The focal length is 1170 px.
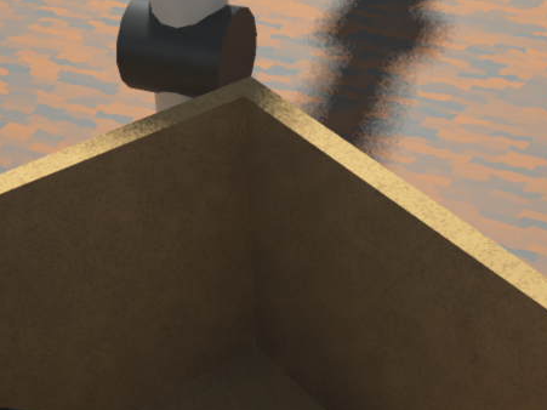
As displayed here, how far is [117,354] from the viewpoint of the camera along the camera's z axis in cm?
60.4

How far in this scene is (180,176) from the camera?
570 mm

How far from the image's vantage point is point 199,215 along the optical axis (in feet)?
1.941

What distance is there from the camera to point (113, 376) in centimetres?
61.0

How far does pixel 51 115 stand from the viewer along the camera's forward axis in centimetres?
87.9

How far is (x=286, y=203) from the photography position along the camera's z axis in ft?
1.893

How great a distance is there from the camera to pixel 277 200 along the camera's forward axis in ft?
1.917
